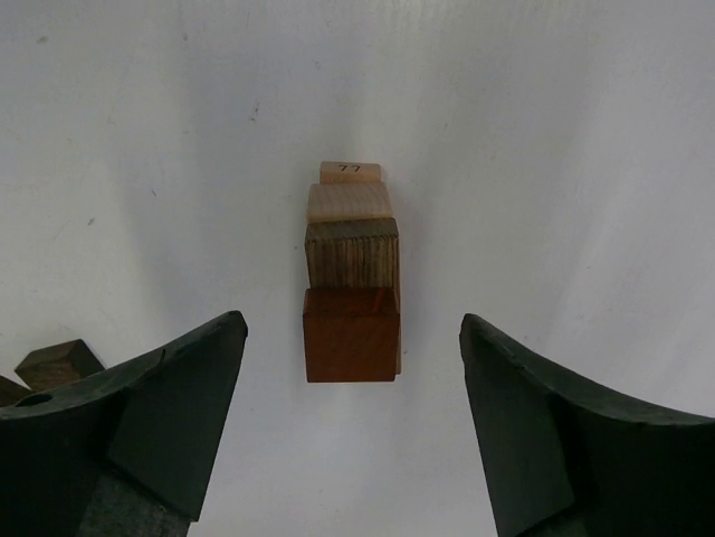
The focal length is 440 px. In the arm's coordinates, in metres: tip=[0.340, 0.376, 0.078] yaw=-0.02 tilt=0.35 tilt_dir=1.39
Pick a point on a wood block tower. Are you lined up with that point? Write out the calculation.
Wood block tower: pixel (352, 294)
Spot straight below the gripper: (350, 320)
Gap right in the image ≈ 0.001 m
Gap up in the image ≈ 0.013 m
Image right, in the arm's axes = (cos(yaw), sin(yaw)) = (cos(-0.02), sin(-0.02)) = (1.000, -0.020)
Image up, in the arm's axes = (-sin(yaw), cos(yaw)) = (0.020, 1.000)
Move = gap right * image right + gap up * image up = 0.001 * (1.000, -0.020) + 0.013 * (0.020, 1.000) = (0.001, 0.013) m
Goal = tip + move = (0.340, 0.376) + (0.001, 0.013) = (0.341, 0.389) m
Length of the move = sqrt(0.001^2 + 0.013^2) = 0.013 m
Lined up (within 0.02 m)? 0.013 < 0.02, so yes
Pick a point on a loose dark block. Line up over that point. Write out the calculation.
Loose dark block: pixel (50, 363)
Spot straight below the gripper: (350, 320)
Gap right in the image ≈ -0.148 m
Gap up in the image ≈ -0.058 m
Image right, in the arm's axes = (cos(yaw), sin(yaw)) = (cos(-0.02), sin(-0.02)) = (1.000, -0.020)
Image up, in the arm's axes = (-sin(yaw), cos(yaw)) = (0.020, 1.000)
Move = gap right * image right + gap up * image up = -0.148 * (1.000, -0.020) + (-0.058) * (0.020, 1.000) = (-0.149, -0.055) m
Goal = tip + move = (0.340, 0.376) + (-0.149, -0.055) = (0.191, 0.321) m
Length of the move = sqrt((-0.149)^2 + (-0.055)^2) = 0.159 m
Lined up before the move (within 0.02 m)? 0.159 >= 0.02, so no
